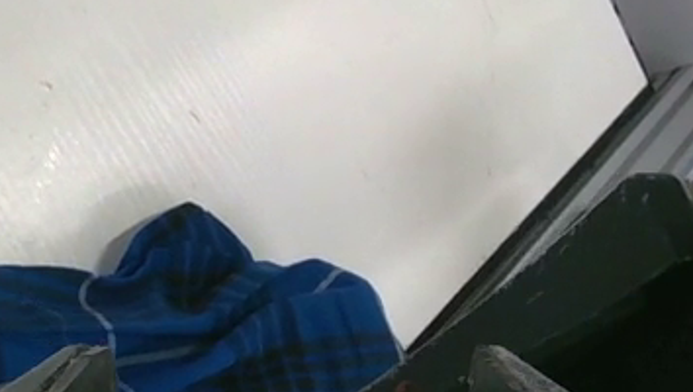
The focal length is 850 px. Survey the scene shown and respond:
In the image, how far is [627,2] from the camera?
711mm

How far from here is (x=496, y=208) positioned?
0.538m

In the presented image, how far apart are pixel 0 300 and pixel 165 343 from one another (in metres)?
0.066

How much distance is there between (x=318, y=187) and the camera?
0.450 m

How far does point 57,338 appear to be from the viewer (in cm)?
30.6

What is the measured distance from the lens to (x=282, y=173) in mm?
436

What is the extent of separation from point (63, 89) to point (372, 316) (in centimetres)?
16.7

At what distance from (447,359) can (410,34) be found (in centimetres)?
35.3

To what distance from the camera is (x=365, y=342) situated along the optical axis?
36.3cm

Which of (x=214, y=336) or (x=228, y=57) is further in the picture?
(x=228, y=57)

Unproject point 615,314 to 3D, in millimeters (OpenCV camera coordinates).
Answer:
(52, 23, 169)

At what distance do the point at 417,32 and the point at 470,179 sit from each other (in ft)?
0.308

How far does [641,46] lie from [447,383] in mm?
607

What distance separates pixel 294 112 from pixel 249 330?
5.59 inches

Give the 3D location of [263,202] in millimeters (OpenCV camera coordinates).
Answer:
(-42, 4, 425)

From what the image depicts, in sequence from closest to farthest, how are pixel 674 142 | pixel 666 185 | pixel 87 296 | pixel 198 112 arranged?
pixel 666 185, pixel 87 296, pixel 198 112, pixel 674 142

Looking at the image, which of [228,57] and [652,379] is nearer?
[652,379]

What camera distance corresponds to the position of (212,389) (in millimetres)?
333

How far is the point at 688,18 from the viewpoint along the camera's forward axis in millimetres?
697

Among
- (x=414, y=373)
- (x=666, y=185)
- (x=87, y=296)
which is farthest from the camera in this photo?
(x=87, y=296)

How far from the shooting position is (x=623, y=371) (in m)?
0.182

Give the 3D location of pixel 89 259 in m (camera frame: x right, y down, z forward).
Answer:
(-0.112, 0.028, 0.361)

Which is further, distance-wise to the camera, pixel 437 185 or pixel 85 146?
pixel 437 185
